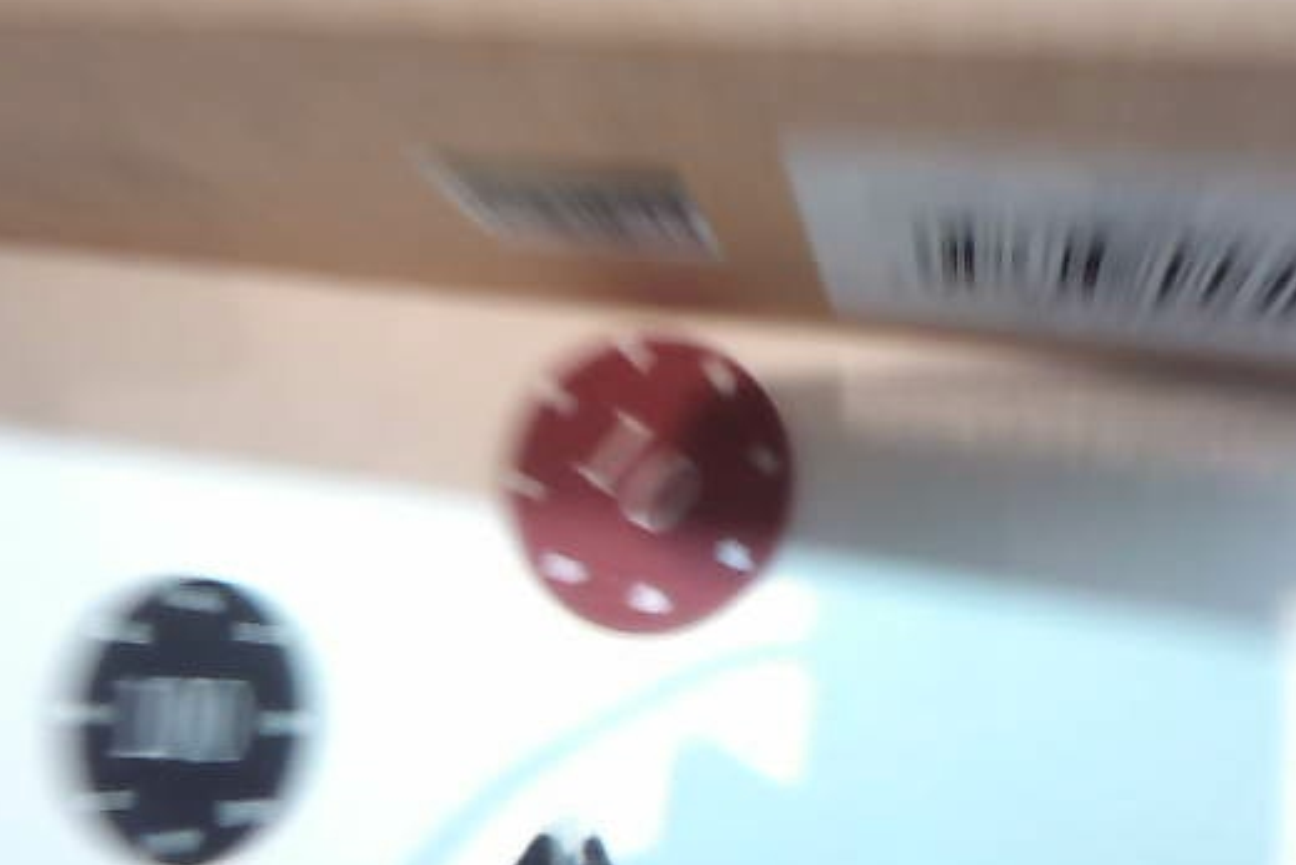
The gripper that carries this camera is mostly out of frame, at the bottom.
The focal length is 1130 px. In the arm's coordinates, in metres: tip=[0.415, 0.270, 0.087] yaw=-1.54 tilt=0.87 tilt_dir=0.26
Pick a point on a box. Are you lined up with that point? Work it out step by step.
Box: pixel (609, 100)
Going straight down, the gripper lands at: (697, 812)
Error right in the image: about 0.009 m (measured in the arm's xy plane; from this camera angle, the point appears left of the landing spot)
Error up in the image: about 0.058 m
Image right, in the arm's axes = (cos(yaw), sin(yaw)) = (cos(-1.54), sin(-1.54)) = (0.031, -1.000)
Image up, in the arm's axes = (-sin(yaw), cos(yaw)) = (1.000, 0.031)
Move = error right * image right + error up * image up = 0.009 * (0.031, -1.000) + 0.058 * (1.000, 0.031) = (0.058, -0.007) m
Target = tip + move = (0.415, 0.270) + (0.058, -0.007) = (0.473, 0.263) m
Length of the move = sqrt(0.058^2 + (-0.007)^2) = 0.058 m
Lined up (within 0.02 m)? 0.058 >= 0.02, so no
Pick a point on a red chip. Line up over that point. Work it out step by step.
Red chip: pixel (651, 479)
Going straight down, the gripper lands at: (697, 812)
Error right in the image: about -0.005 m
Error up in the image: about 0.039 m
Image right, in the arm's axes = (cos(yaw), sin(yaw)) = (cos(-1.54), sin(-1.54)) = (0.031, -1.000)
Image up, in the arm's axes = (-sin(yaw), cos(yaw)) = (1.000, 0.031)
Move = error right * image right + error up * image up = -0.005 * (0.031, -1.000) + 0.039 * (1.000, 0.031) = (0.039, 0.006) m
Target = tip + move = (0.415, 0.270) + (0.039, 0.006) = (0.454, 0.276) m
Length of the move = sqrt(0.039^2 + 0.006^2) = 0.039 m
Lined up already (within 0.02 m)? 0.039 >= 0.02, so no
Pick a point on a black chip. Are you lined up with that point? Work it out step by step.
Black chip: pixel (188, 721)
Going straight down, the gripper lands at: (697, 812)
Error right in the image: about -0.071 m
Error up in the image: about 0.009 m
Image right, in the arm's axes = (cos(yaw), sin(yaw)) = (cos(-1.54), sin(-1.54)) = (0.031, -1.000)
Image up, in the arm's axes = (-sin(yaw), cos(yaw)) = (1.000, 0.031)
Move = error right * image right + error up * image up = -0.071 * (0.031, -1.000) + 0.009 * (1.000, 0.031) = (0.007, 0.071) m
Target = tip + move = (0.415, 0.270) + (0.007, 0.071) = (0.422, 0.341) m
Length of the move = sqrt(0.007^2 + 0.071^2) = 0.071 m
Lined up (within 0.02 m)? 0.071 >= 0.02, so no
